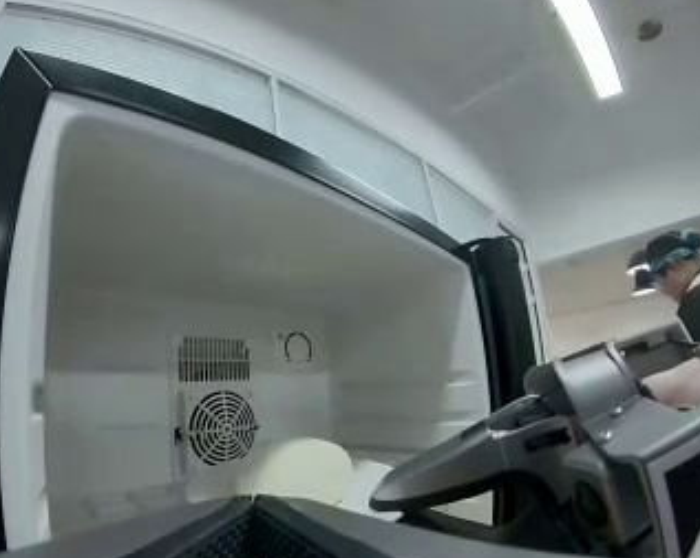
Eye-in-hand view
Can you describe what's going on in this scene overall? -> The camera looks into a white, box-like compartment with a dark frame, with vents on its back wall and a pale rounded object near the bottom. A grey mechanical gripper reaches in from the lower right. Behind it, a person wearing a cap stands at the right edge of a room with a bright ceiling light.
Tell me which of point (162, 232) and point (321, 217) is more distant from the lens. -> point (321, 217)
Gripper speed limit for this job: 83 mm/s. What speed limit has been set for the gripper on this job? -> The gripper's speed limit is set to 83 mm/s.
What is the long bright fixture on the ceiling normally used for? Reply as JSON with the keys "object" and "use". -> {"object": "ceiling light", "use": "lighting up the room"}
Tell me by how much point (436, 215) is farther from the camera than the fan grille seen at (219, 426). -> 69.7 inches
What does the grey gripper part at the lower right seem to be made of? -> It seems to be made of metal or hard plastic with a metallic grey finish.
